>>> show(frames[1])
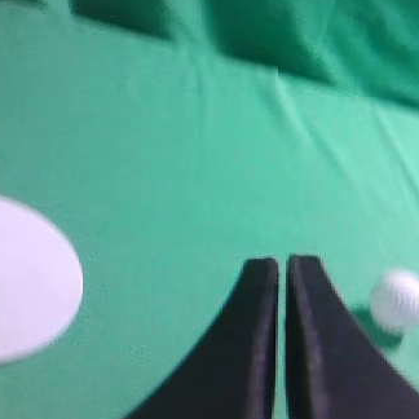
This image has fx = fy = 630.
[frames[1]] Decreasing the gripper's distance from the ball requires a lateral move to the right.
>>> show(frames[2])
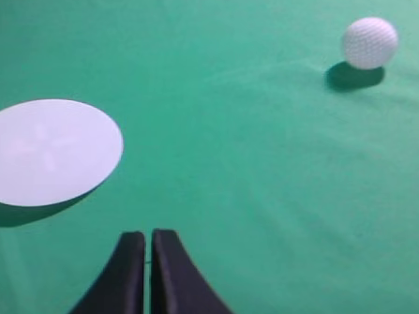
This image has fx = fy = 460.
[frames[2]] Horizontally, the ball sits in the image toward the right.
